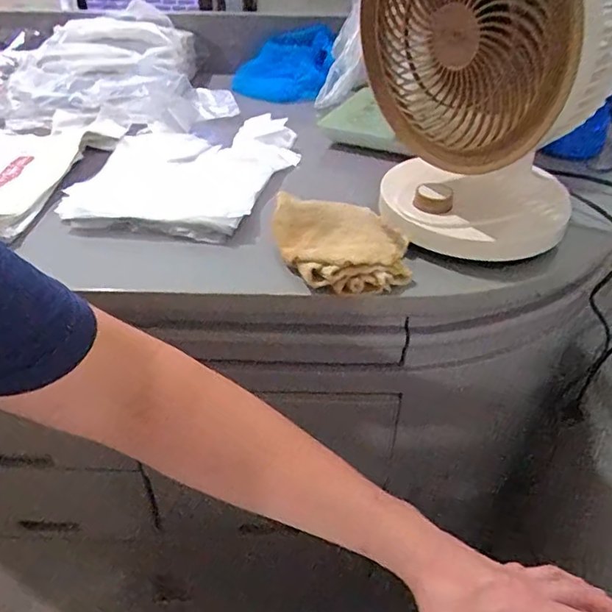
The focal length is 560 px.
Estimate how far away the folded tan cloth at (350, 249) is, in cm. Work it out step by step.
Edge pixels: (270, 225), (406, 250)
Actual size ≈ 13.7 cm
Apparent size = √((406 − 270)² + (250 − 225)²) = 138 px
Distance from the camera = focal length × actual size / apparent size = 560 × 13.7 / 138 = 55.6 cm
